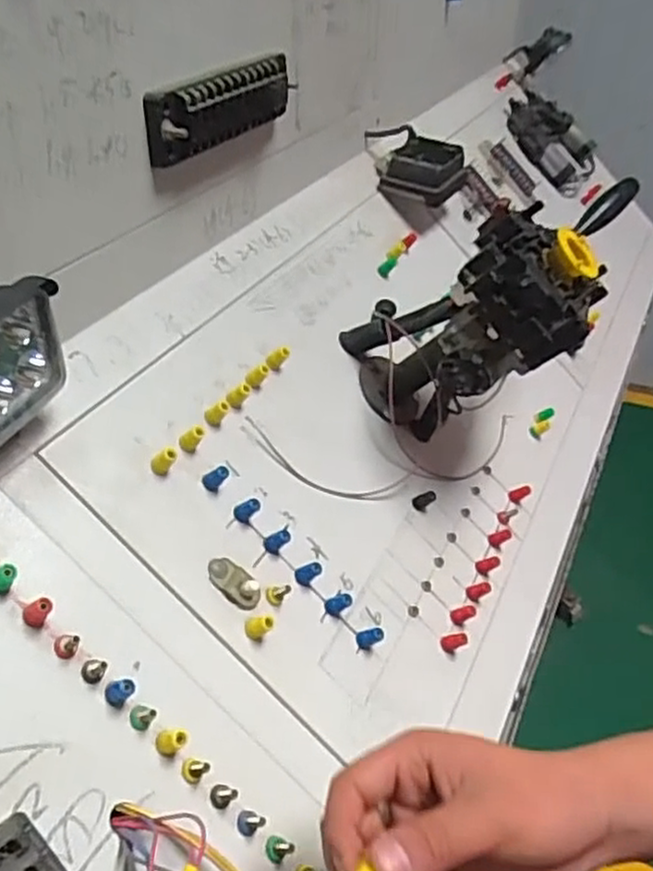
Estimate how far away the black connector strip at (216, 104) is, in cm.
58.4
